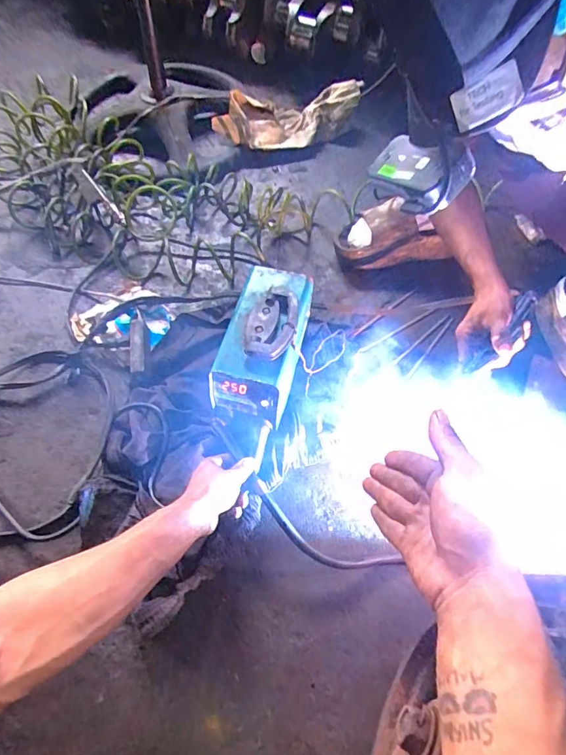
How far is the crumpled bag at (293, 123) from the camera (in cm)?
107.0
